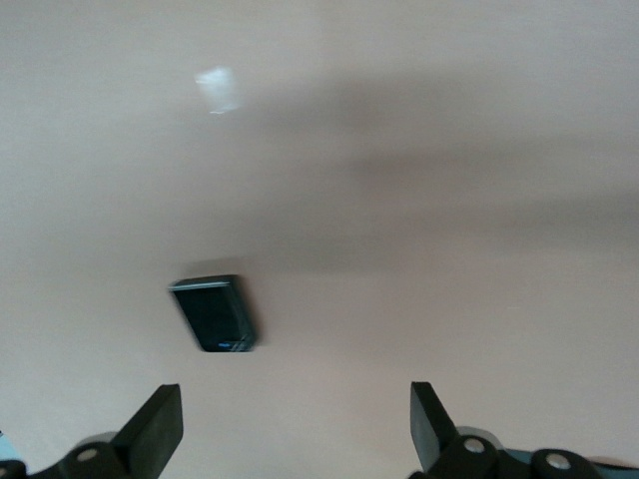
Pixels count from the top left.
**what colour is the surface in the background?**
pale beige or off-white

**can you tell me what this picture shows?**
a small black rectangular object sits on a plain pale surface with soft shadows, with a gripper's two dark fingers at the bottom of the view.

**If I drew a straight line from the small squarish black phone @ (x=214, y=314) to the spot at pixel (x=77, y=412), how long would it be? In centimeters, please.**
40.3 cm

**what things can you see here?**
a dark boxy object and two gripper fingers

